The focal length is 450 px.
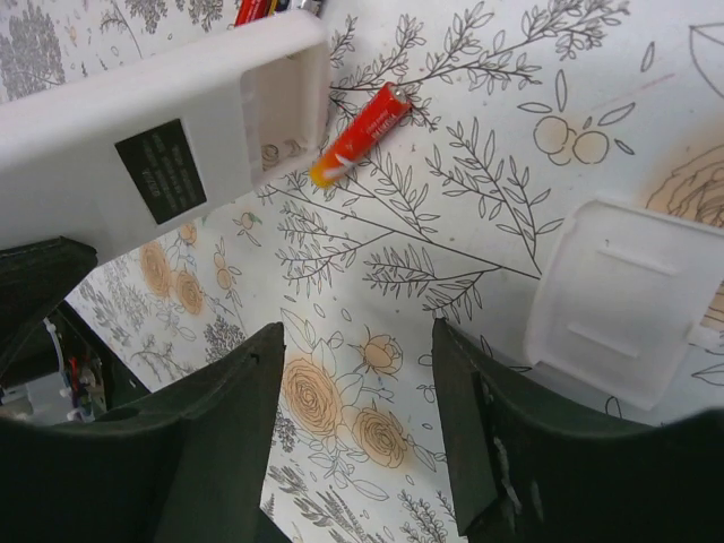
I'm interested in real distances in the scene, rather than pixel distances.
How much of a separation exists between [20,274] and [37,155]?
0.106 feet

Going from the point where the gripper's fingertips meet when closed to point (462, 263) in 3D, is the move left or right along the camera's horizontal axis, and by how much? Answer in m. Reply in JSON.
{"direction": "right", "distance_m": 0.033}

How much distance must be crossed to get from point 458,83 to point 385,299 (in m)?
0.077

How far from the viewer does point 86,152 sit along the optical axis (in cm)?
10.2

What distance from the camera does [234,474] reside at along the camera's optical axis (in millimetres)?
93

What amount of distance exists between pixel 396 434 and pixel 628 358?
95 millimetres

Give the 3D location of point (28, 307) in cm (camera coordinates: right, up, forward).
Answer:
(-9.0, -0.8, 11.8)

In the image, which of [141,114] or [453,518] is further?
[453,518]

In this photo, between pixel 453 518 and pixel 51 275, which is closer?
pixel 51 275

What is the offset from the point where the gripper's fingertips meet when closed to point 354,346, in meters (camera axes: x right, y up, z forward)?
(-0.002, -0.010, 0.033)

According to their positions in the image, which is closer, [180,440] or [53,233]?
[180,440]

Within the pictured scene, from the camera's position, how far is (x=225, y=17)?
18.5cm

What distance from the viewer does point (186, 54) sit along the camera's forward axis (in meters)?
0.109

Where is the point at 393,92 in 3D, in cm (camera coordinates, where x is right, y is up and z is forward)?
(0.9, 5.6, 13.5)

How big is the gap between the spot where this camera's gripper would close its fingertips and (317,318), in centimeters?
4.8

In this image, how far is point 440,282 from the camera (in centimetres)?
14.8

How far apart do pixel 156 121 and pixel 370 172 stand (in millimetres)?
72

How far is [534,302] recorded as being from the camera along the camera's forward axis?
0.129m

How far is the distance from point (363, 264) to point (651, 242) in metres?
0.094

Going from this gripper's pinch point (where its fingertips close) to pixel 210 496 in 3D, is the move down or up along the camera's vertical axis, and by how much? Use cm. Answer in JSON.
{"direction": "down", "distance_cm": 2.1}

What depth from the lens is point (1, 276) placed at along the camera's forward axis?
10.5cm

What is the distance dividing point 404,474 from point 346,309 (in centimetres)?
7.2

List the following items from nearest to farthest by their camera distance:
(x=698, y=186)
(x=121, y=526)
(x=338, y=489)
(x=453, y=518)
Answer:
(x=121, y=526), (x=698, y=186), (x=453, y=518), (x=338, y=489)

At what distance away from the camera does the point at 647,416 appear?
0.116m

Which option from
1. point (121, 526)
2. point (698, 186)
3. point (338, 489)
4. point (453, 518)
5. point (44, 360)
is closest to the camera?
point (121, 526)

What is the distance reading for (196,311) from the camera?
0.864ft

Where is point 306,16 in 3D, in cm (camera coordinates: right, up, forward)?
(-1.6, 7.3, 12.3)
